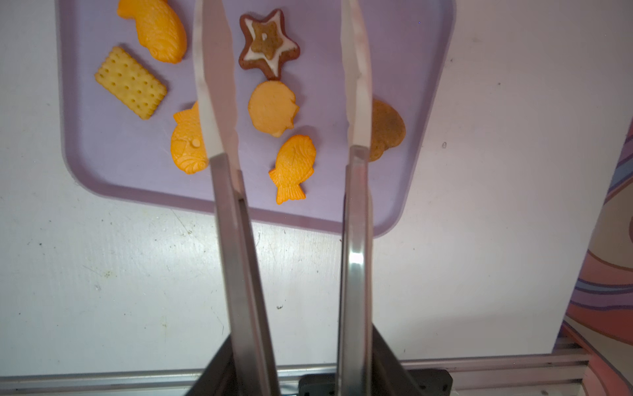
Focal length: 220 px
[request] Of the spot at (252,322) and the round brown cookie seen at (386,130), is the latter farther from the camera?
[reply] yes
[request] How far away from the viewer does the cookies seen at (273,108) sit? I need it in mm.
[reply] 196 mm.
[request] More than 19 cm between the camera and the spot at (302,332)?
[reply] yes
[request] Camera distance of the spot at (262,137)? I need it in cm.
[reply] The spot at (262,137) sits about 21.3 cm away.
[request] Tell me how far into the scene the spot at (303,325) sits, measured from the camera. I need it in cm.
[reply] About 26.3 cm.
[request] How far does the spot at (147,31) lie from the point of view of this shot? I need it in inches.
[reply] Approximately 6.8 in.
